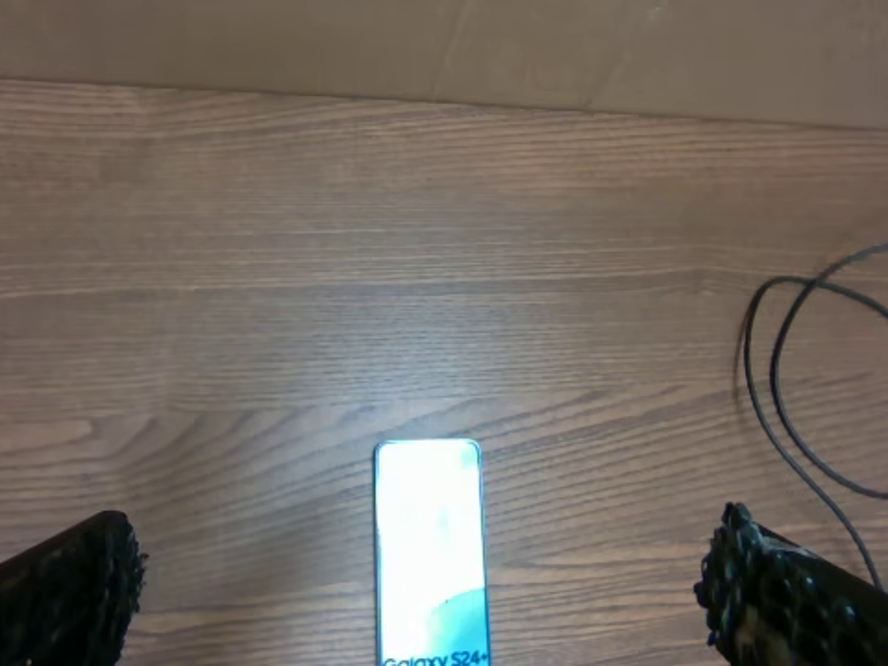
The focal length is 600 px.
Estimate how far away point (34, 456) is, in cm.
37.9
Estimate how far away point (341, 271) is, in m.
0.457
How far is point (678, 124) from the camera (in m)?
0.570
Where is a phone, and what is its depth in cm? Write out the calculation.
Pixel: (428, 489)
Edges: (375, 554), (483, 552)
Size in the image = √((483 - 375)² + (554 - 552)²) = 108 px
Actual size ≈ 7.4 cm
Distance from the camera = focal length · actual size / size in the image = 600 · 7.4 / 108 = 41.1 cm
